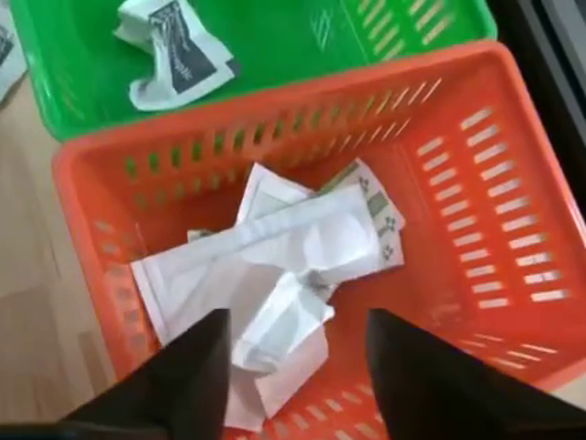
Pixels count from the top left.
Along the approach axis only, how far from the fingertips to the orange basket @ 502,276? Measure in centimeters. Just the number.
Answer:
6
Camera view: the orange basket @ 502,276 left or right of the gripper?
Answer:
right
